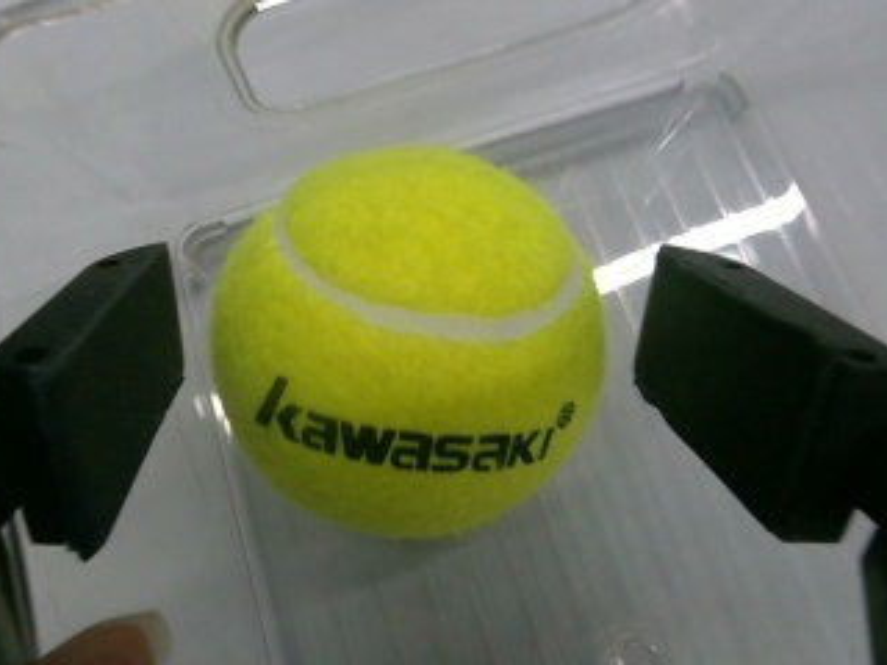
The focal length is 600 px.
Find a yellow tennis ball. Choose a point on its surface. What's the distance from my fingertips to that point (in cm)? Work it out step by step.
Where the fingertips would meet: at (398, 306), depth ≈ 10.8 cm
Yellow tennis ball: at (408, 339), depth ≈ 7.9 cm
Ahead = object depth - fingertip depth = 7.9 - 10.8 = -2.9 cm
Right of the fingertips ≈ 0.0 cm
Down from the fingertips ≈ 0.5 cm
Total distance = √(ahead² + right² + down²) = √((-2.9)² + 0.0² + 0.5²) = 2.9 cm
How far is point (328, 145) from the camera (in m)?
0.158
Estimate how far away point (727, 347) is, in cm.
8.4
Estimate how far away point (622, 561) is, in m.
0.130
